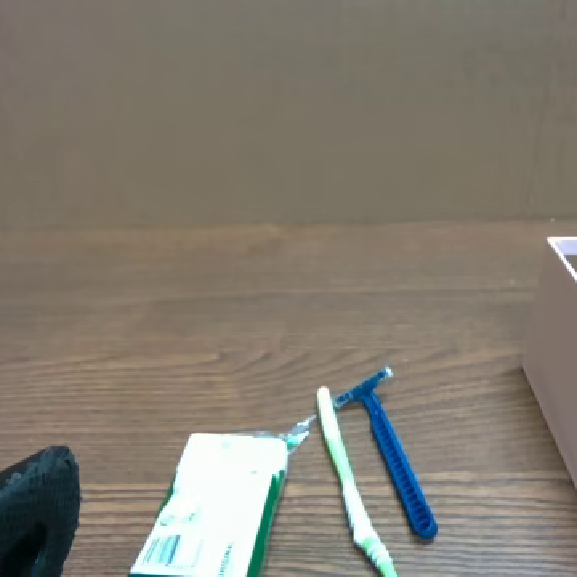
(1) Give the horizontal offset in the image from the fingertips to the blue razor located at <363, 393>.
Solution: right: 1.7 centimeters
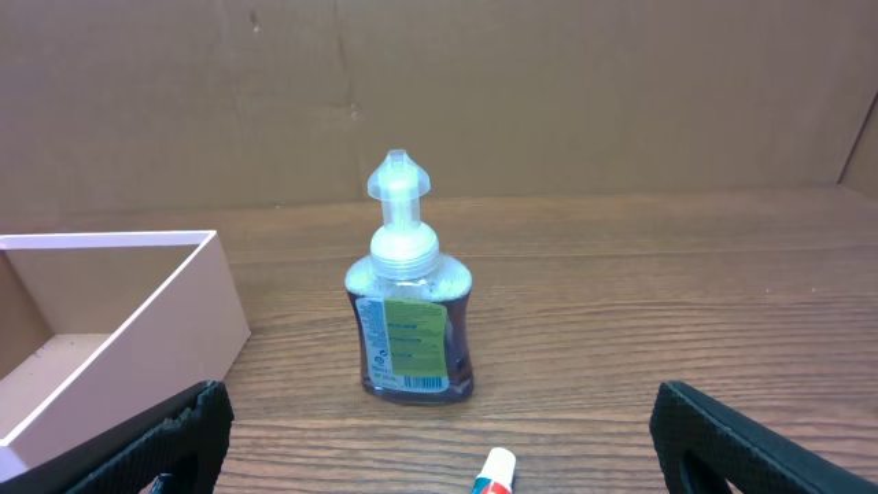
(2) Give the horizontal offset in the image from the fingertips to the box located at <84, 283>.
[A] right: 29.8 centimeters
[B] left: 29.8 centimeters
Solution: [B]
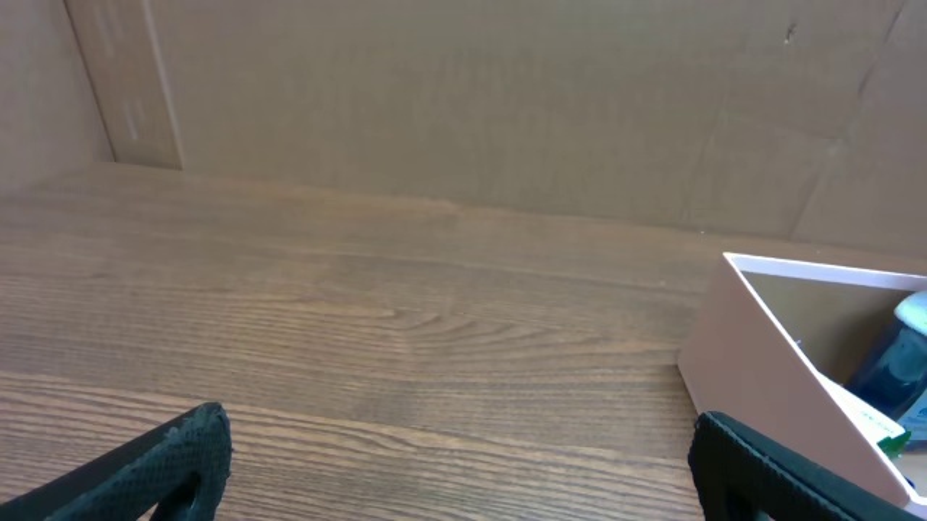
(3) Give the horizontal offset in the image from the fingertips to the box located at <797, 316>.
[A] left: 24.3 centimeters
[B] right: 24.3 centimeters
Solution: [B]
